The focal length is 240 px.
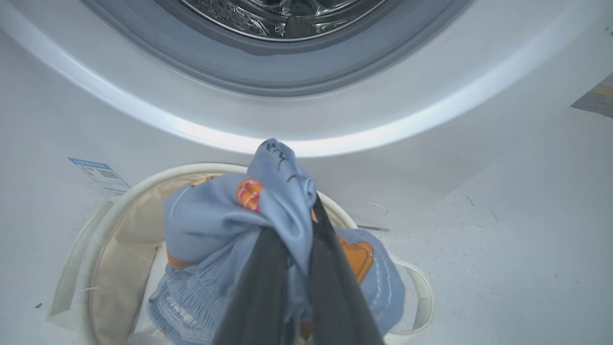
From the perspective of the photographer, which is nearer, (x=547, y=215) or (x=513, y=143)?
(x=513, y=143)

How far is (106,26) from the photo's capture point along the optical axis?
18.1cm

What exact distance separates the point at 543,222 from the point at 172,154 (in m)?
0.857

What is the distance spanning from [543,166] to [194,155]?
979 millimetres

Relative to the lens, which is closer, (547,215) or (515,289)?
(515,289)

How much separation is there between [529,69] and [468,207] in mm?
495

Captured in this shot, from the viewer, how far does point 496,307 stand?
447 mm

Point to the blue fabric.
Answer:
(282, 187)

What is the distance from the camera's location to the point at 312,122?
26.0 centimetres

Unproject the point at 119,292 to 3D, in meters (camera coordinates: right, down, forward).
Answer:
(-0.196, 0.133, 0.243)

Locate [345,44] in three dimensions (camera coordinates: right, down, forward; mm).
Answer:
(37, -111, 211)

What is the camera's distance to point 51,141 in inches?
11.38

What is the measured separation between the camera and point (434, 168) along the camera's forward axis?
285 millimetres

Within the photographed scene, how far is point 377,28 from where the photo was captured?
194 mm

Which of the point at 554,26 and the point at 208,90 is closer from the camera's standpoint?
the point at 554,26

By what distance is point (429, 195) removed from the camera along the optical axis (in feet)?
1.123

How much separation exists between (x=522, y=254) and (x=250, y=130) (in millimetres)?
669

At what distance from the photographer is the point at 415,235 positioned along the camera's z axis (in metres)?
0.506
